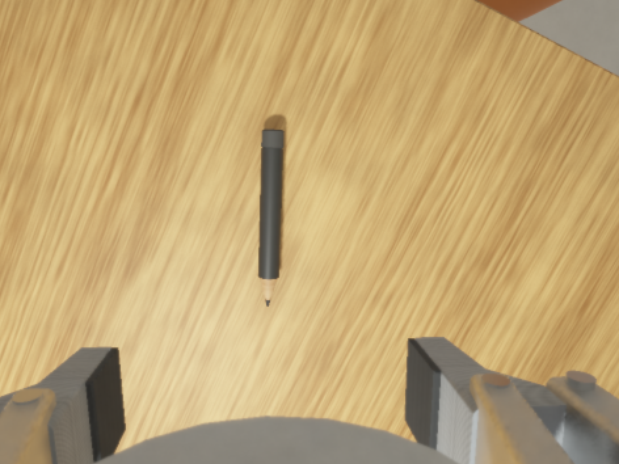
Seen from the gripper's frame, the fingertips reach the marker by moving 0.6 cm right, 1.6 cm up and 20.4 cm forward.
For the fingers to point right at point [606, 387], the wrist-cam view says move down.
Looking down the gripper's axis, the fingertips are behind point [64, 279] by 21.9 cm.
Straight-line range from the fingertips to point [320, 38]: 25.6 cm.
